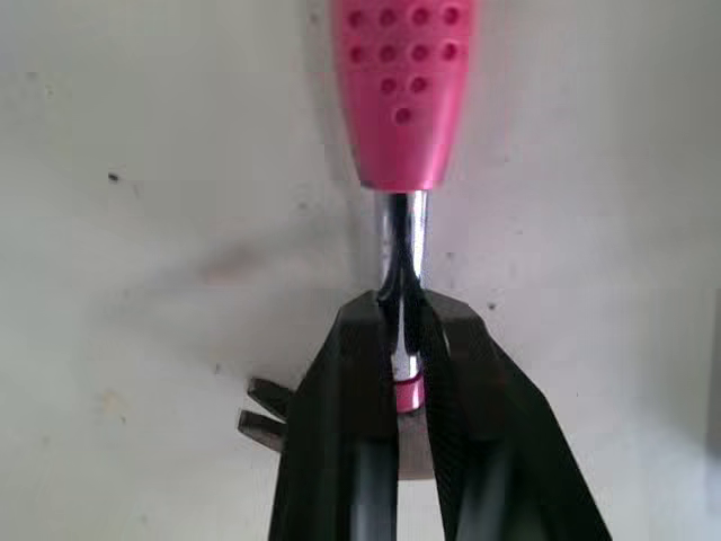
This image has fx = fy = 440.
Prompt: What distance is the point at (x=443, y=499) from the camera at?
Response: Its depth is about 7.6 centimeters.

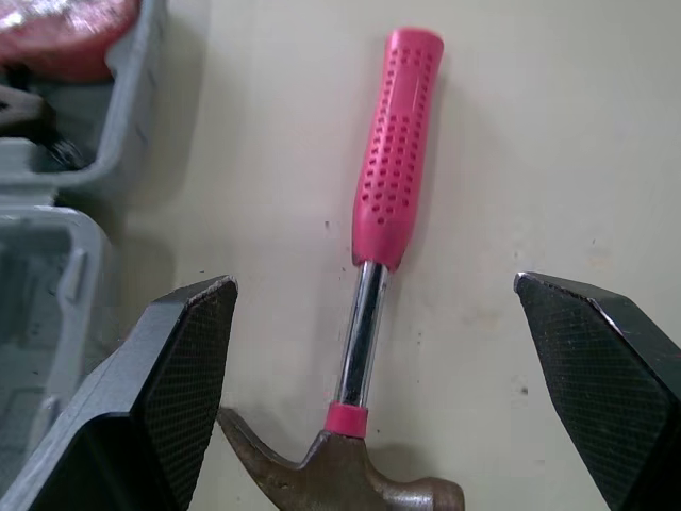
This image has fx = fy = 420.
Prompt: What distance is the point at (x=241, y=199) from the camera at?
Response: Its depth is about 14.9 centimeters.

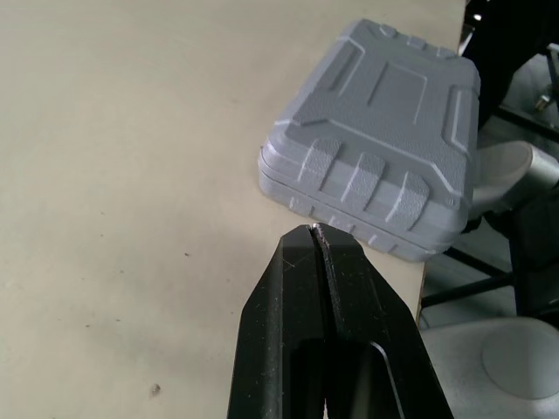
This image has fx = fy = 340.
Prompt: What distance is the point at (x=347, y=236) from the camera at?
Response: Its depth is about 8.2 centimeters.

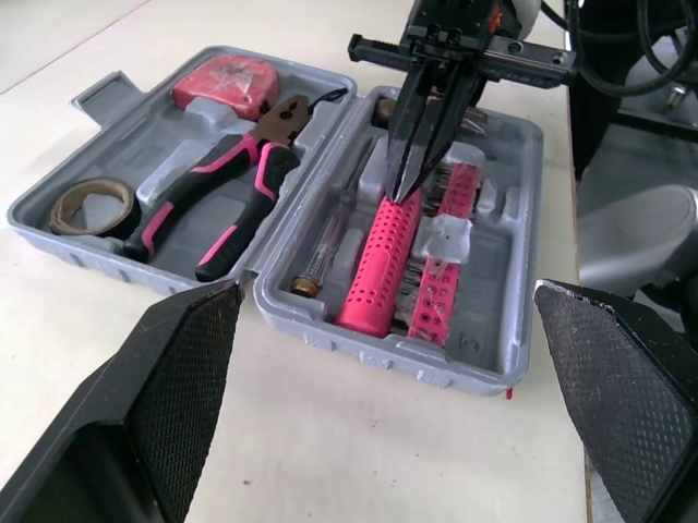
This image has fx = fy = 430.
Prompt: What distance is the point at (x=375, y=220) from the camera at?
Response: Its depth is about 22.3 centimeters.

